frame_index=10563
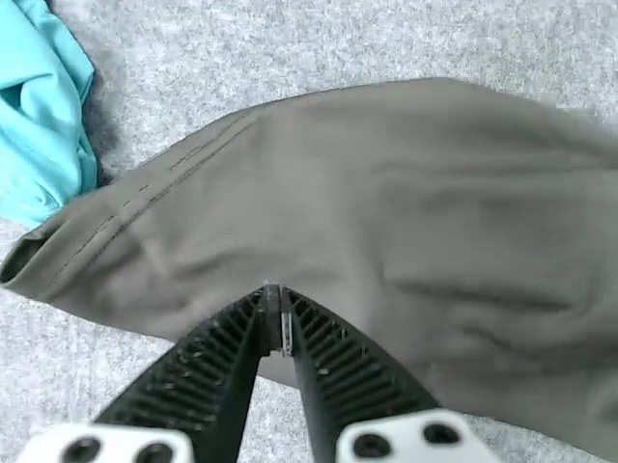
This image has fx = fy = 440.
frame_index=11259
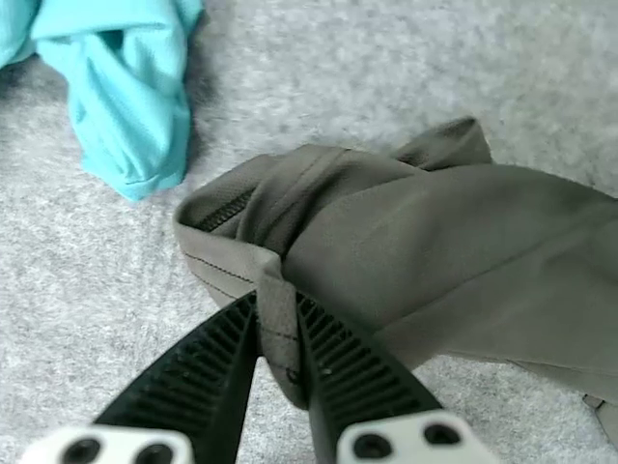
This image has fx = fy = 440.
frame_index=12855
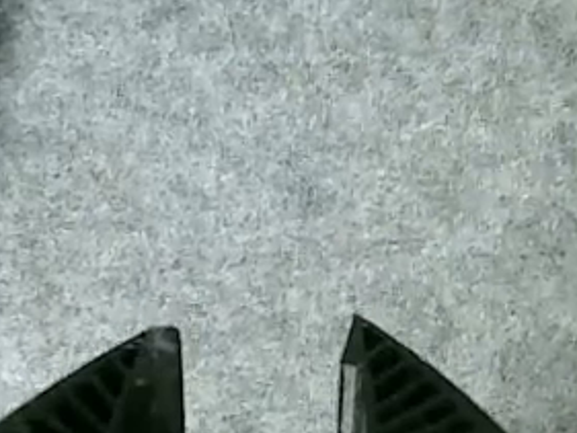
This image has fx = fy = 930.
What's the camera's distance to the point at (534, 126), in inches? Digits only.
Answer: 9.3
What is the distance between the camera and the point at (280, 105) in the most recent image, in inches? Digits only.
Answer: 9.1
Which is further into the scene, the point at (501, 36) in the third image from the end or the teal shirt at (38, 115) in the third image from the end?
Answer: point at (501, 36) in the third image from the end
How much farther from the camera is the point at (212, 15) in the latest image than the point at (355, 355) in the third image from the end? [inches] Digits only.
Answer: 4.9
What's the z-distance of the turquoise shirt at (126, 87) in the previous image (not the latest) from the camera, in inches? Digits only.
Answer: 6.4
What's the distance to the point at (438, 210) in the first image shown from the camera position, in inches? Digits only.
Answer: 8.6
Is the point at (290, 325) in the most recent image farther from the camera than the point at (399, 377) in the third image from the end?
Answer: yes
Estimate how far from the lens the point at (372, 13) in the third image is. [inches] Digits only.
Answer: 8.9
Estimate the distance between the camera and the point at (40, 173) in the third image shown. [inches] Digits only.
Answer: 9.2
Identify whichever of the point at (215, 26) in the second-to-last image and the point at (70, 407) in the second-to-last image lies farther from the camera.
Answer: point at (70, 407) in the second-to-last image
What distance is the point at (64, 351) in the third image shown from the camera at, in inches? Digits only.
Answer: 9.8
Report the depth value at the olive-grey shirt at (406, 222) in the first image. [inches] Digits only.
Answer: 8.6
